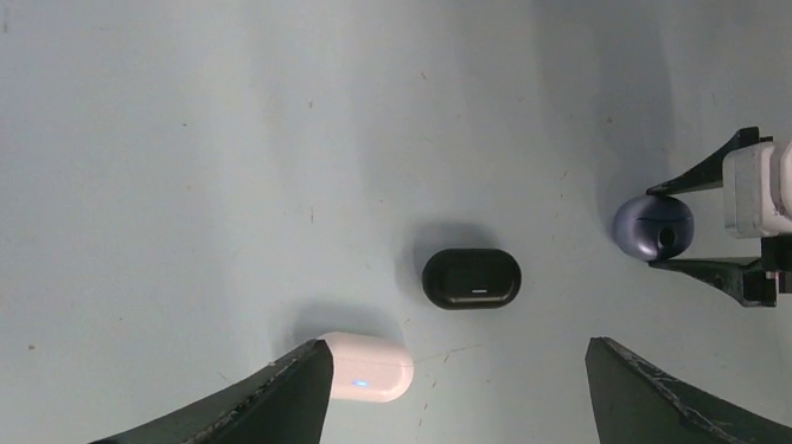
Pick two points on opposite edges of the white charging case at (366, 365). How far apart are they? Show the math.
Real span ≈ 3.9 cm
Edge pixels: (366, 335), (366, 400)
Span in pixels = 400 - 335 = 65 px
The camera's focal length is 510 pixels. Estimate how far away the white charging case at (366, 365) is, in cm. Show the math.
Depth = focal length * real span / span in pixels = 510 * 3.9 / 65 = 30.6 cm
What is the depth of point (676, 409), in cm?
9.2
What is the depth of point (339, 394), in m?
0.305
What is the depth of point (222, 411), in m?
0.091
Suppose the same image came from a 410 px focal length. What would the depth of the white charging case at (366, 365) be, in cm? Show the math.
Depth = focal length * real span / span in pixels = 410 * 3.9 / 65 = 24.6 cm
